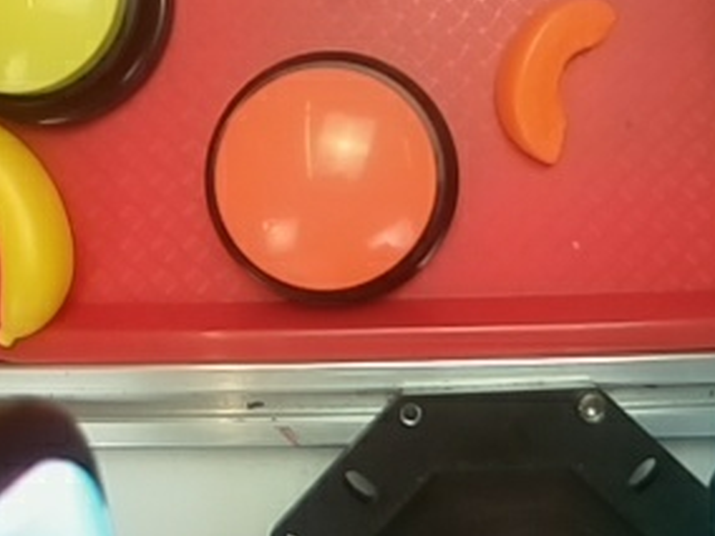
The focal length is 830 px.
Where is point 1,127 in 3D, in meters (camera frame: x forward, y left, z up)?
(0.314, 0.134, 0.052)

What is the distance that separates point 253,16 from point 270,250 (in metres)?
0.092

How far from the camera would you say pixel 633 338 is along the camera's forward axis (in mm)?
293

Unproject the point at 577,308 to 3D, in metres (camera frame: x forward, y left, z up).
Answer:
(0.301, -0.079, -0.015)

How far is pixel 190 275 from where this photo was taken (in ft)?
1.041

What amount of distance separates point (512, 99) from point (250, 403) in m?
0.148

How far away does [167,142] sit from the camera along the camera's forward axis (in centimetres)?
31.4

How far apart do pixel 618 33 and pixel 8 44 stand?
0.218m

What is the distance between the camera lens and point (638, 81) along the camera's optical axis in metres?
0.297

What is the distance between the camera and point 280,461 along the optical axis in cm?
32.6

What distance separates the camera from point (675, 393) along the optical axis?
30.3cm

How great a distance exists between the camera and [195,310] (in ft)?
1.038

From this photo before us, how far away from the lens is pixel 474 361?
30.3cm

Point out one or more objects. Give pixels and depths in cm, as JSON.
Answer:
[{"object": "orange button", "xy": [333, 172], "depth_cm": 27.6}, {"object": "yellow banana", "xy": [3, 210], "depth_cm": 30.0}]

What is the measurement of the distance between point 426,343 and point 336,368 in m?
0.036
